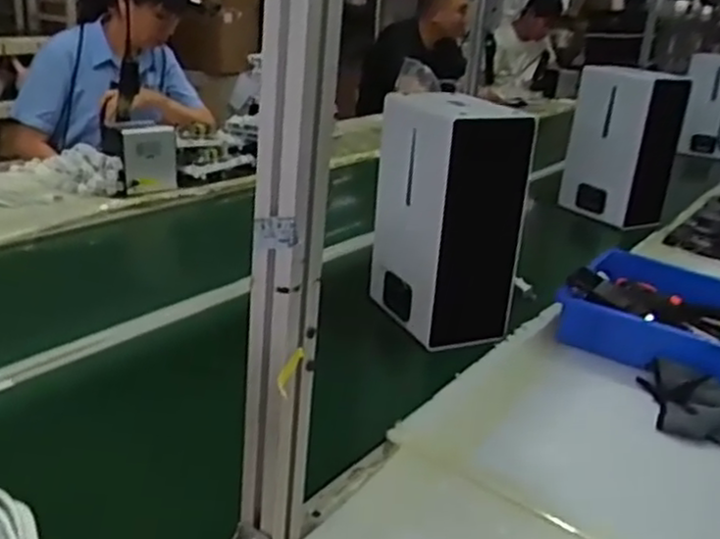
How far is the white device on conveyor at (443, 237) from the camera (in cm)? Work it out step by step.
Opposite edges: (461, 93), (439, 349)
Physical span ≈ 39.5 cm
Apparent span = sqrt((461 - 439)^2 + (349 - 93)^2) = 257 px
Focal length ≈ 750 px
Depth = focal length * physical span / apparent span = 750 * 39.5 / 257 = 115.3 cm
